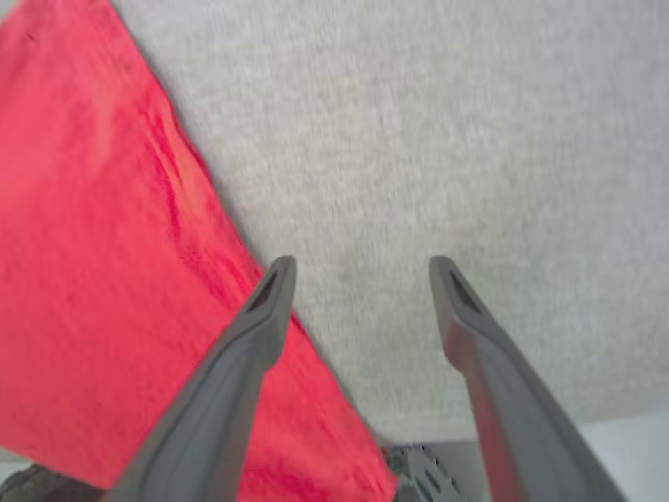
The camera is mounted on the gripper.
Operator: Report the depth value at the garment at x=53, y=244. Answer in cm. Leave out the unit.
Robot: 17.4
Operator: Report the depth value at the spot at pixel x=608, y=50. Answer in cm. Leave out the unit.
Robot: 12.7
Operator: Report the depth value at the spot at pixel x=286, y=153. Answer in cm. Leave out the unit.
Robot: 15.2
